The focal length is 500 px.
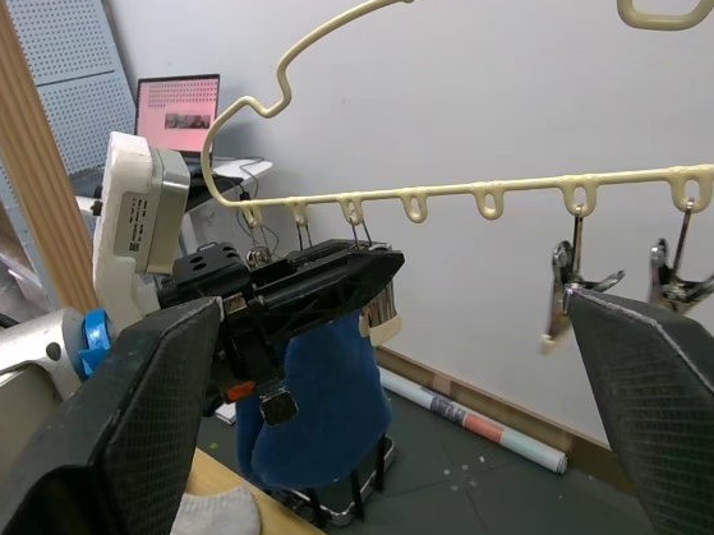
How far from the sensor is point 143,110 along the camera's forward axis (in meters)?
1.347

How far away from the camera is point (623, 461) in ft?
0.284

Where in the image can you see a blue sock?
(318, 399)

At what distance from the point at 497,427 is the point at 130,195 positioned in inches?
48.05

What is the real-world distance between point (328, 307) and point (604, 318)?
13.1cm

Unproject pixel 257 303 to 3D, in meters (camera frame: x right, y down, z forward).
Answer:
(-0.039, 0.014, 0.195)

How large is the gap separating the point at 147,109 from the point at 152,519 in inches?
57.45

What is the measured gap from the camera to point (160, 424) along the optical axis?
0.239 ft

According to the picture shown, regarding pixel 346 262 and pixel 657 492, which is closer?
pixel 657 492

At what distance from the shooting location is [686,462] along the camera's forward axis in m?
0.069

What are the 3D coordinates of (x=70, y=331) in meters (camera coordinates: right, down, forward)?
(-0.115, 0.026, 0.199)

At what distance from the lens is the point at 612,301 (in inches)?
3.63

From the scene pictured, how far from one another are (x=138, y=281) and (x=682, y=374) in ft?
0.583

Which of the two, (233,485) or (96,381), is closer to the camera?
(96,381)

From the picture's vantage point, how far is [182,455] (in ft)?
0.264

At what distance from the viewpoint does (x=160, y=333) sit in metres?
0.078

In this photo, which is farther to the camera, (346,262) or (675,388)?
(346,262)

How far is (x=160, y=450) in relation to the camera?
2.87 inches
